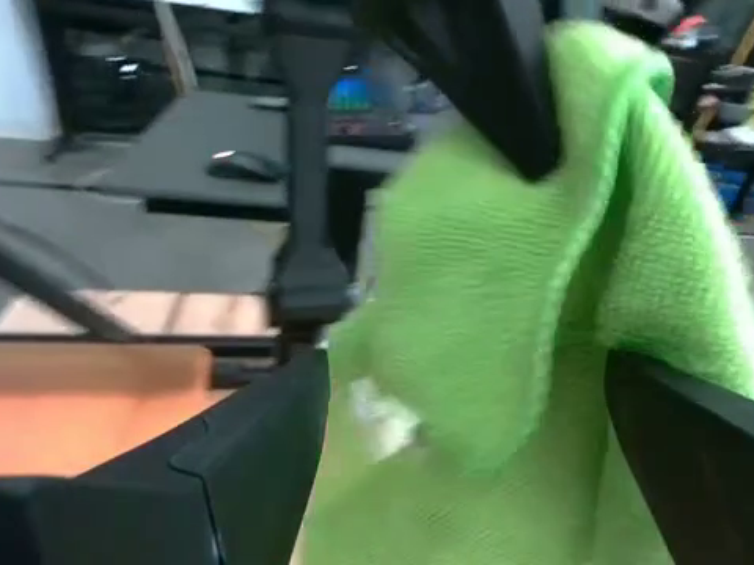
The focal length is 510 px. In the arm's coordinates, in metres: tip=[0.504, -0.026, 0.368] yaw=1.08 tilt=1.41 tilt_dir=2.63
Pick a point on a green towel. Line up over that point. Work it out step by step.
Green towel: at (558, 269)
Spot straight below the gripper: (467, 402)
Gap right in the image: about 0.013 m
Gap up in the image: about 0.006 m
Image right, in the arm's axes = (cos(yaw), sin(yaw)) = (cos(1.08), sin(1.08)) = (0.471, 0.882)
Image up, in the arm's axes = (-sin(yaw), cos(yaw)) = (-0.882, 0.471)
Move = gap right * image right + gap up * image up = 0.013 * (0.471, 0.882) + 0.006 * (-0.882, 0.471) = (0.001, 0.014) m
Goal = tip + move = (0.504, -0.026) + (0.001, 0.014) = (0.505, -0.012) m
Length of the move = sqrt(0.001^2 + 0.014^2) = 0.014 m
Already lined up (within 0.02 m)? 0.014 < 0.02, so yes
